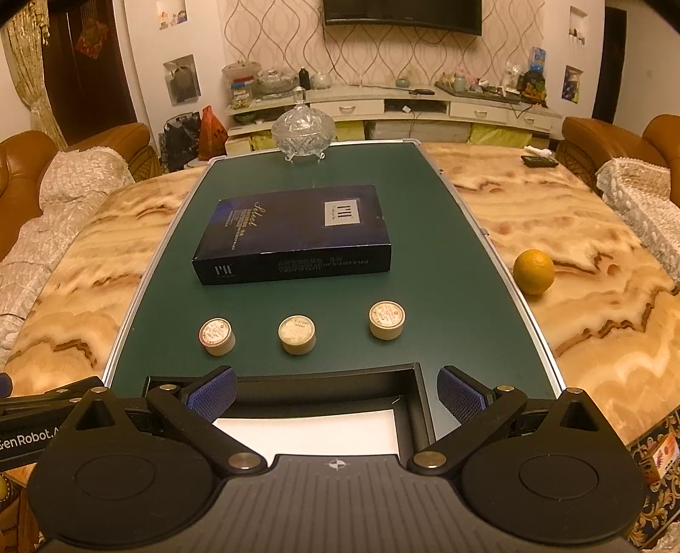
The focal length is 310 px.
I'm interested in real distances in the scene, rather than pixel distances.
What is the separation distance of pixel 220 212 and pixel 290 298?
0.669 ft

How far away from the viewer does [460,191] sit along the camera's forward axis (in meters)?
0.616

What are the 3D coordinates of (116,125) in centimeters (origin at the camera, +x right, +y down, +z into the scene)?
(-176.9, -134.0, 181.5)

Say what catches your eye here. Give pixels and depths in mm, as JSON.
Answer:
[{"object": "black tray", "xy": [418, 398], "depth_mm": 253}, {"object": "green tabletop", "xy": [458, 298], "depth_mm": 399}, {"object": "dark blue box", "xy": [292, 234], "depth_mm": 432}]

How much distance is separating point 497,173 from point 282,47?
6.071 ft

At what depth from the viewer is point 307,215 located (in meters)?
0.461

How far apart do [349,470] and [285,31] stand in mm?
2373

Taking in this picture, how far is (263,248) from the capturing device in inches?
16.29

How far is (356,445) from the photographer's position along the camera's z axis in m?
0.279

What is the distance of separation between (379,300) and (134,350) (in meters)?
0.341

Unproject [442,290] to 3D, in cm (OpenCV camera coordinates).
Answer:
(14.1, -0.3, 41.0)

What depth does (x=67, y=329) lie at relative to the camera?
0.411m

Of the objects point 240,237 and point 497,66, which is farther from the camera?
point 497,66

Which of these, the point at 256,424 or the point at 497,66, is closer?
the point at 256,424

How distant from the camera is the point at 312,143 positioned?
67.0 centimetres

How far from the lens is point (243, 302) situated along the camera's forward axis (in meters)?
0.415

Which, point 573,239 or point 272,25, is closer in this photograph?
point 573,239

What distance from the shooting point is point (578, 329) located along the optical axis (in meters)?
0.360
